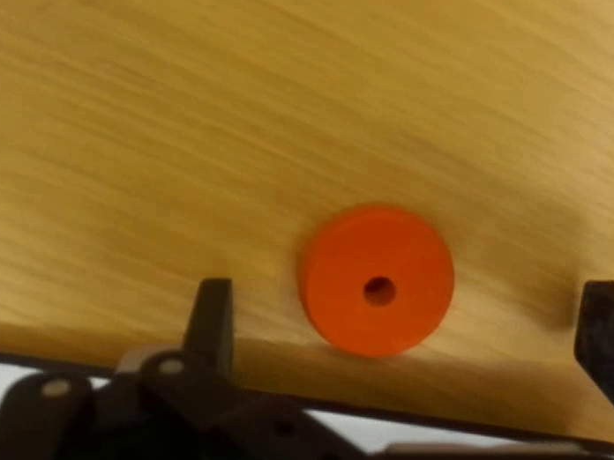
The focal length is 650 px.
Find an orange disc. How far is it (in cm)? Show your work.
Location: (375, 265)
Endpoints: (322, 335), (430, 226)
Apparent size = √((430 - 322)² + (335 - 226)²) = 153 px
Physical size ≈ 3.5 cm
Distance = focal length · physical size / apparent size = 650 · 3.5 / 153 = 14.9 cm
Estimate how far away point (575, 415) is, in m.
0.17
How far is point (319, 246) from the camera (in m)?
0.15
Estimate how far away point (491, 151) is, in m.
0.15
